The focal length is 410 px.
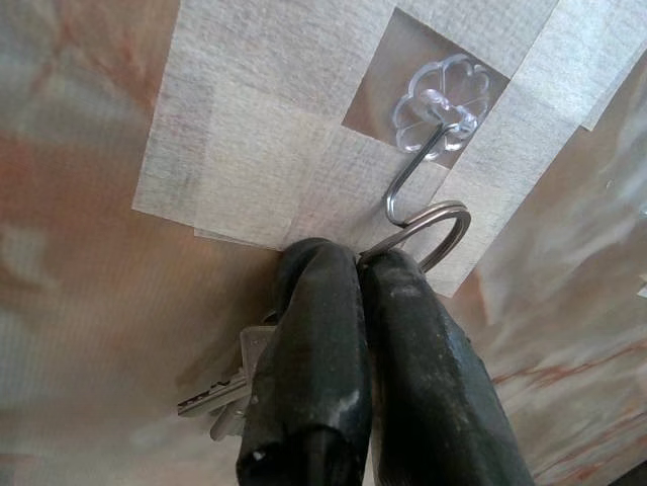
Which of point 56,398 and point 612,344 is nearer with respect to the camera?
point 56,398

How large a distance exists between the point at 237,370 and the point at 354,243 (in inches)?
2.08

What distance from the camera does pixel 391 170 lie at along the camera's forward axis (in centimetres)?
9.6

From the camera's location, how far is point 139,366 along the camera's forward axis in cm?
10.7

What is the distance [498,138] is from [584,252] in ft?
0.27

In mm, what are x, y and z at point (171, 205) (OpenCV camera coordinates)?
(-30, -6, 82)

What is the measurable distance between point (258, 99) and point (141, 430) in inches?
4.19

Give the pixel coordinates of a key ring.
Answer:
[431, 231]

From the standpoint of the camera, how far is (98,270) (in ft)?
0.28

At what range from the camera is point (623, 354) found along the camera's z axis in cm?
24.3

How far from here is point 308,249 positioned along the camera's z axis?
98 millimetres

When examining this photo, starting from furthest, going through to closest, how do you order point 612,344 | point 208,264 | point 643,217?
point 612,344 → point 643,217 → point 208,264

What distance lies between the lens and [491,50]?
3.37 inches

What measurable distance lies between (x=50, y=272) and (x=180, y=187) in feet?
0.10

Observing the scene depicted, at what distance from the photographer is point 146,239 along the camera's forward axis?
85 millimetres

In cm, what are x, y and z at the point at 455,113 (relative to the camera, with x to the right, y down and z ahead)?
(3.0, -2.8, 9.3)

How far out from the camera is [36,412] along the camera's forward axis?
0.10 meters

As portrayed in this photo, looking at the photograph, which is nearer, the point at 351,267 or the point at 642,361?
the point at 351,267

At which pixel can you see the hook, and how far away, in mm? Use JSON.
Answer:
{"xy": [405, 174], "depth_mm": 97}
